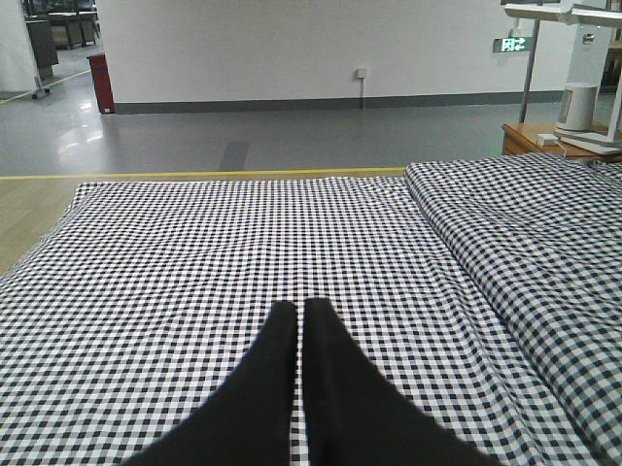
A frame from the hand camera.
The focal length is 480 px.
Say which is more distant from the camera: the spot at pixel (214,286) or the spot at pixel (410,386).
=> The spot at pixel (214,286).
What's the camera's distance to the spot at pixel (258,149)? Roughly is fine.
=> Approximately 3402 mm.
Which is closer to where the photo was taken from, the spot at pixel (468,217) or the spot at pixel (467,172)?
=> The spot at pixel (468,217).
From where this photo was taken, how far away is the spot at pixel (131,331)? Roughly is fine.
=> Approximately 830 mm.
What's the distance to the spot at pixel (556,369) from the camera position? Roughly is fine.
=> Approximately 671 mm.
